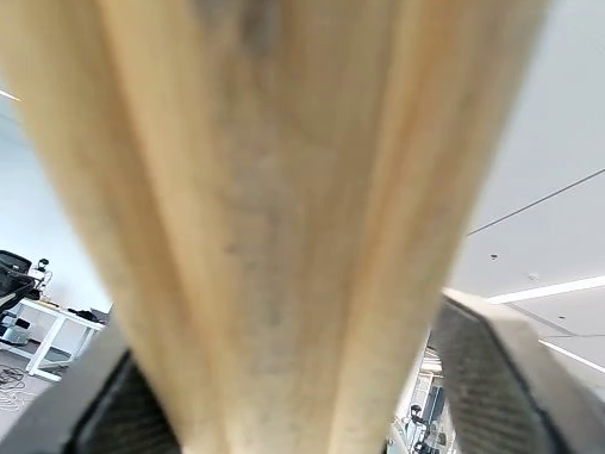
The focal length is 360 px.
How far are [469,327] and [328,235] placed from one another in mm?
39

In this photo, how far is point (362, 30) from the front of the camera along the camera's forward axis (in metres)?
0.039

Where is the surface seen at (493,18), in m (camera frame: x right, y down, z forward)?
(0.020, -0.021, 0.039)

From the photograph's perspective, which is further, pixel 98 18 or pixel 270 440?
pixel 270 440

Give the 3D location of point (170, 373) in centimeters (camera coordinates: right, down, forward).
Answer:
(-2.3, 2.5, 6.0)

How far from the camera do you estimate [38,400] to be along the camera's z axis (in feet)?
0.174

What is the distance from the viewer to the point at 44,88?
41 millimetres

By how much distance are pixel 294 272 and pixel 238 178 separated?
0.015 m

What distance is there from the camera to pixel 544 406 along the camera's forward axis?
4.9 centimetres

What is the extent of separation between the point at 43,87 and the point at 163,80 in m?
0.013

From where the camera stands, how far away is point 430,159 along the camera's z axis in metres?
0.047

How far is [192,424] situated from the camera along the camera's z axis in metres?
0.064

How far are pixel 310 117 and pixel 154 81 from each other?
0.017 m

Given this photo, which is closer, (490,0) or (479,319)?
(490,0)

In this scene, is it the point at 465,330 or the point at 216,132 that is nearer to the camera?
the point at 216,132

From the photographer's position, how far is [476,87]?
0.143 feet

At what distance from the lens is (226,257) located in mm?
48

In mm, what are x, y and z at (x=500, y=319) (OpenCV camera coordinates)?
(37, 17, 66)

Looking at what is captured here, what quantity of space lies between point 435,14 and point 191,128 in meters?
0.029

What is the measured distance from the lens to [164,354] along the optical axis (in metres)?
0.059
